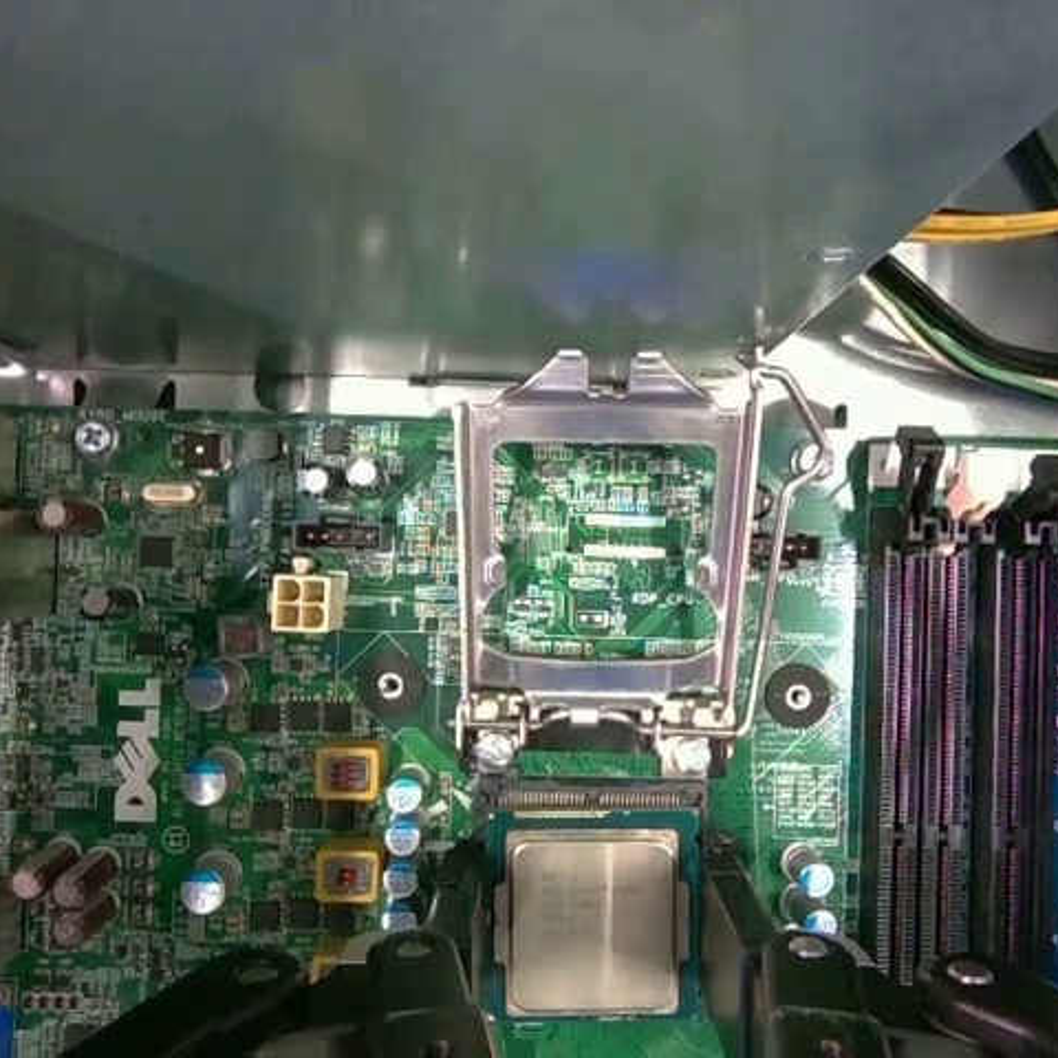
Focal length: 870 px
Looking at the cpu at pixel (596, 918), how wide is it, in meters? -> 0.031 m.
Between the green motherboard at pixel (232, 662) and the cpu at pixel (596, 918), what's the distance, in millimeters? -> 80 mm.
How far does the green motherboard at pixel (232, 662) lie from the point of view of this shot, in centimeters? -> 16.0 cm.
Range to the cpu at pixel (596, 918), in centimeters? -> 15.0 cm.
